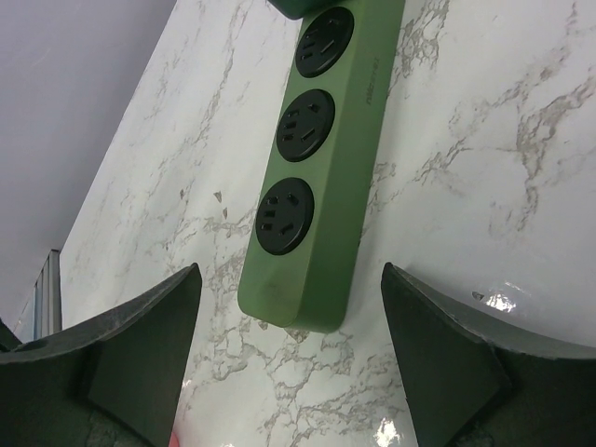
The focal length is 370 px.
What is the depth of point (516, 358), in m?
0.060
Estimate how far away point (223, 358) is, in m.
0.220
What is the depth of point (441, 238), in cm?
14.2
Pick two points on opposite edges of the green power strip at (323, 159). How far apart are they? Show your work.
Real span ≈ 5.2 cm
Edge pixels: (272, 150), (372, 169)
Apparent span = √((372 - 272)² + (169 - 150)²) = 102 px
